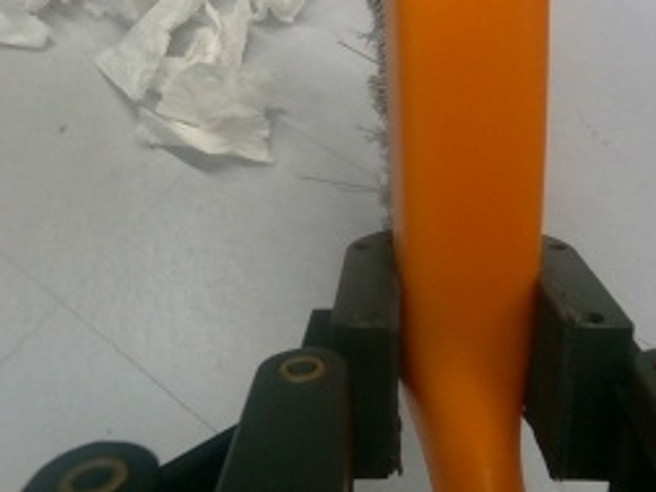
If you measured from the camera, how much farther would pixel x=115, y=170 be than pixel x=173, y=352? I need it in cm.
Approximately 2.9 centimeters.
I'm wondering how far pixel x=97, y=337 is from pixel x=173, y=352. I need it in cm.
2.5 centimeters
distance camera the orange brush handle @ x=467, y=196
I need it in cm.
Maybe 8.1 centimeters.
